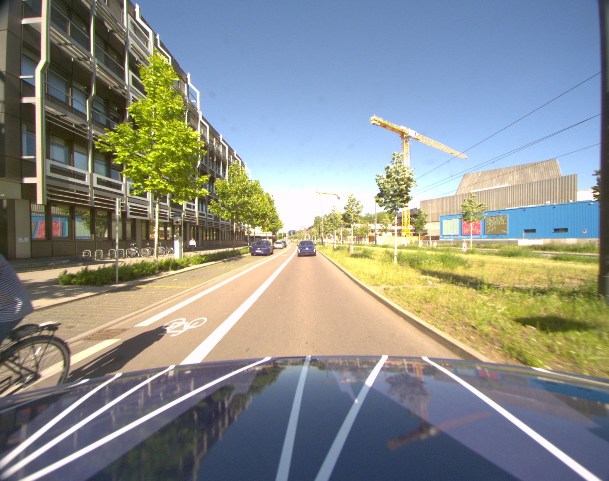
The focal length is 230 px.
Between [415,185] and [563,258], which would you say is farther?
[563,258]

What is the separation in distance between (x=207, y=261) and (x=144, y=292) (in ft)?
24.7

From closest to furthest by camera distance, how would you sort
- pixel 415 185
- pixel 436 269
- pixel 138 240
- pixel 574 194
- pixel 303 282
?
pixel 303 282
pixel 436 269
pixel 415 185
pixel 138 240
pixel 574 194

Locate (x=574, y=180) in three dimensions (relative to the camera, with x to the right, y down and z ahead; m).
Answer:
(66.01, -14.73, 54.16)

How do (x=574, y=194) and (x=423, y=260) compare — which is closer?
(x=423, y=260)

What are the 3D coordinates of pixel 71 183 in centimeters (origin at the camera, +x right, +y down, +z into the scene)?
(-1402, -341, 1396)

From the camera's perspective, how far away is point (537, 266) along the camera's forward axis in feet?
36.2

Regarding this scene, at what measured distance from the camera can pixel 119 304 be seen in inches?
244

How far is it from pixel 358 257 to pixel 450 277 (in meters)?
9.12

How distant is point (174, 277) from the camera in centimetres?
1030

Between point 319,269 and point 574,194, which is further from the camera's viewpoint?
point 574,194

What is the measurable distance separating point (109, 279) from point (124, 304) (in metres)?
2.46

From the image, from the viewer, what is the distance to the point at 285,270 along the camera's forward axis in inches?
511

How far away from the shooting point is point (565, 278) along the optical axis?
7.98 meters

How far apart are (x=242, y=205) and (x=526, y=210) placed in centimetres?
5916

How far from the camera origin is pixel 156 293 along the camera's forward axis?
7.52 m

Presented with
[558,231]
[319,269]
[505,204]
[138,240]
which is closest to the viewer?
[319,269]

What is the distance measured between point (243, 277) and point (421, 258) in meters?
8.87

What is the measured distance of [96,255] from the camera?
15.5 m

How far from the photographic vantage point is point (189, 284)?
357 inches

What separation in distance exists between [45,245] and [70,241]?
1.49 meters

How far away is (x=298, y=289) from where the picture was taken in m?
7.75

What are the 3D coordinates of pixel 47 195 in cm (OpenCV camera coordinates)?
(-1306, -228, 1183)
